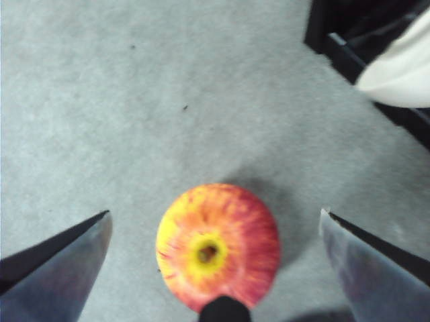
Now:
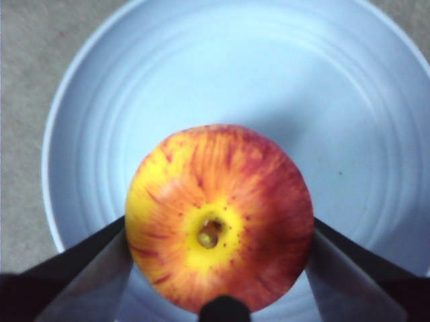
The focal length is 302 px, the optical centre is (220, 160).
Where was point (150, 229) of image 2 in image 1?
moved
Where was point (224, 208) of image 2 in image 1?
moved
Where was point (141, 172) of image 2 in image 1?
moved
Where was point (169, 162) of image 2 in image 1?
moved
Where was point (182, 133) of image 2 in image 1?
moved
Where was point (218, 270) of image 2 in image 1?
moved
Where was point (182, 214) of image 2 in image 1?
moved
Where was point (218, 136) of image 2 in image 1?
moved
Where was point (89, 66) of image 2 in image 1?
out of view
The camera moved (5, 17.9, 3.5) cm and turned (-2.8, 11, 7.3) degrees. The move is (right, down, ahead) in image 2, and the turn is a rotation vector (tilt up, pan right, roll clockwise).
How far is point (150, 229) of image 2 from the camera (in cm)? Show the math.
In image 1: it moved, so can't triangulate
Depth by eye ≈ 9.4 cm
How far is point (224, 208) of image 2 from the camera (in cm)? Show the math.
In image 1: it moved, so can't triangulate
Depth by eye ≈ 9.2 cm
